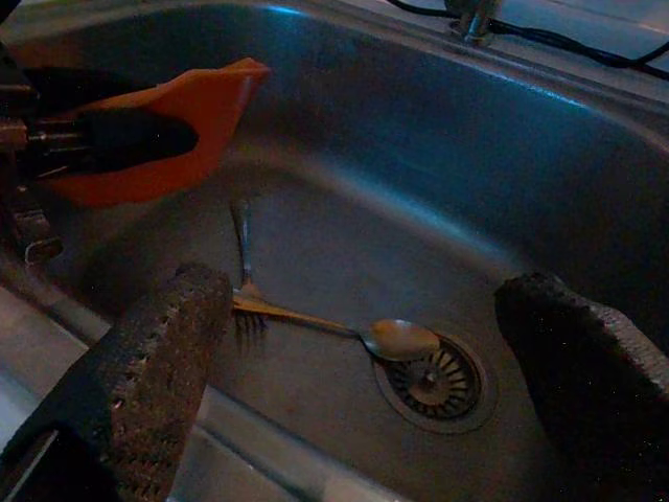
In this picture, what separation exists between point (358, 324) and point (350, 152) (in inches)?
7.47

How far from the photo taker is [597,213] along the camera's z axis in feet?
1.095

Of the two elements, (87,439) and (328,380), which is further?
(328,380)

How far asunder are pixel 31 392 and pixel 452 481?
27.7cm

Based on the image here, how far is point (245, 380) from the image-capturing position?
0.328 meters

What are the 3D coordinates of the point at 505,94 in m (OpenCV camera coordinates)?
(0.144, -0.127, 0.352)

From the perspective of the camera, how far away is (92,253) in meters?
0.367

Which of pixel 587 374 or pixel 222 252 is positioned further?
pixel 222 252

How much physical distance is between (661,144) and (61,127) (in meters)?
0.370

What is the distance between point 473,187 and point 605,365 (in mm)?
356

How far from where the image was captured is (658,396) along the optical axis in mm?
60

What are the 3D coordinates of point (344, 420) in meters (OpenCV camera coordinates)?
(0.007, 0.134, 0.318)

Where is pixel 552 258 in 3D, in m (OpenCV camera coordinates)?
(0.197, 0.013, 0.377)

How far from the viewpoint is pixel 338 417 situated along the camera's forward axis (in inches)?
12.54

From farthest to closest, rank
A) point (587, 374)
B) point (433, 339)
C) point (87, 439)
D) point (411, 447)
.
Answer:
point (433, 339) → point (411, 447) → point (587, 374) → point (87, 439)

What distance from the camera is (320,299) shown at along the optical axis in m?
0.382

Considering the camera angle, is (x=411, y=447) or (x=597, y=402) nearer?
(x=597, y=402)

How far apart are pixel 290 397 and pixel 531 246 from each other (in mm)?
257

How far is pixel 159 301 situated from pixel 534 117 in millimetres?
356

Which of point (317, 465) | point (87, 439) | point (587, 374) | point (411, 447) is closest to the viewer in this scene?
point (87, 439)

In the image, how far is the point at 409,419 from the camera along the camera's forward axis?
0.324 m

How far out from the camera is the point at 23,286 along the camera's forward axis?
0.470ft

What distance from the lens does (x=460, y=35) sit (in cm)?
38.4
